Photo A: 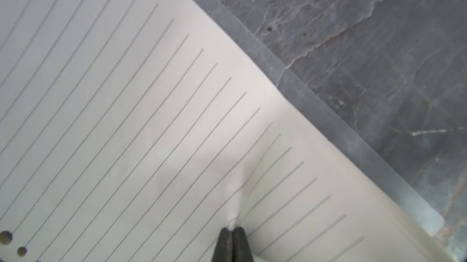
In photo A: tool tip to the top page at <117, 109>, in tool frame 2.0 in to the left; 1.9 in up; 0.9 in forward
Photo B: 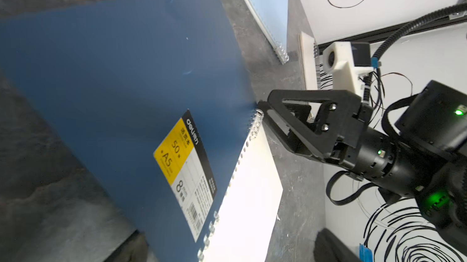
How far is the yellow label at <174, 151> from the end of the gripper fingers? 3.0 in
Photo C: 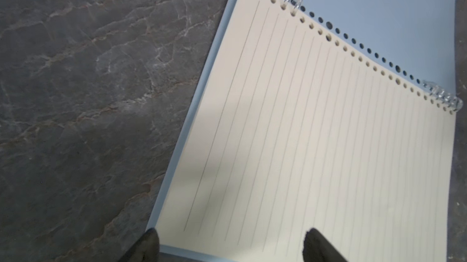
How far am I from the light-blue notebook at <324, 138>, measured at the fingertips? 4.3 in
